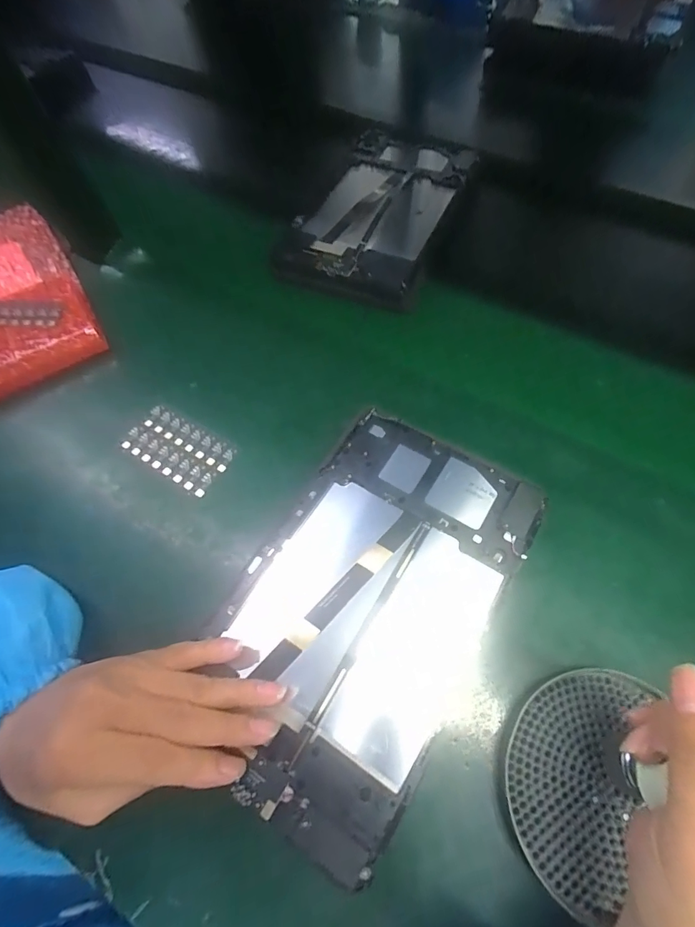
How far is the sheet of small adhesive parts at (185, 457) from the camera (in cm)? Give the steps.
Edges: (138, 422), (220, 475)
True size ≈ 8.1 cm
Size in the image = sqrt((220 - 138)^2 + (475 - 422)^2) = 98 px
Focal length ≈ 430 px
Distance from the camera = focal length * true size / size in the image = 430 * 8.1 / 98 = 35.5 cm
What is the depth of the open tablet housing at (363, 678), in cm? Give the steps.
Edges: (444, 441), (263, 818)
True size ≈ 26.5 cm
Size in the image = sqrt((444 - 263)^2 + (818 - 441)^2) = 418 px
Distance from the camera = focal length * true size / size in the image = 430 * 26.5 / 418 = 27.3 cm
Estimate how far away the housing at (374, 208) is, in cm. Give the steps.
Edges: (275, 266), (476, 157)
True size ≈ 25.5 cm
Size in the image = sqrt((476 - 275)^2 + (266 - 157)^2) = 229 px
Distance from the camera = focal length * true size / size in the image = 430 * 25.5 / 229 = 47.9 cm
